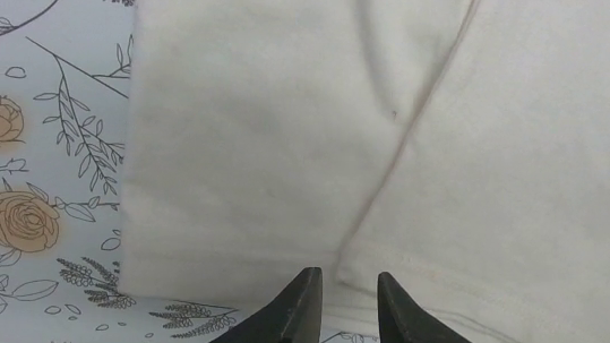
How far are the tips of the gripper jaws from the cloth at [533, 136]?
Approximately 0.094 m.

